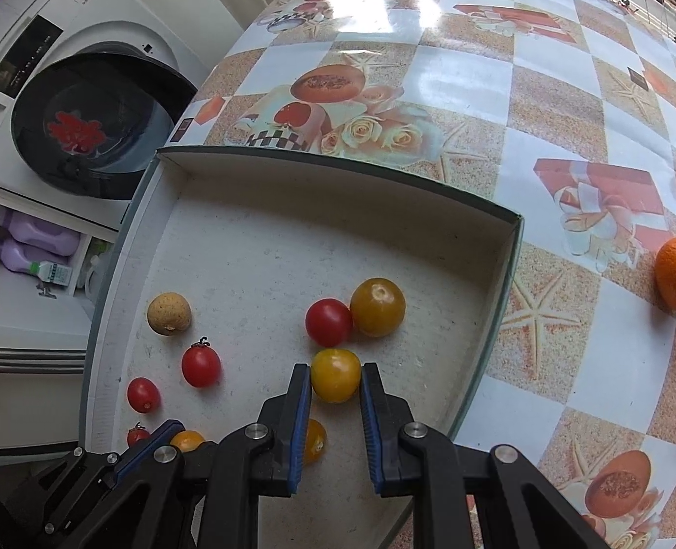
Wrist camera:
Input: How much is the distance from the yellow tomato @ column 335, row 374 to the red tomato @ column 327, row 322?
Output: roughly 2.1 cm
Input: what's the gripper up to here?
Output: picking up a yellow tomato
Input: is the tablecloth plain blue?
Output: No, it's a white and sandy-tan check with printed starfish, roses and gift boxes.
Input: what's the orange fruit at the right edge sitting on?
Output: It's on the patterned tablecloth, outside the box.
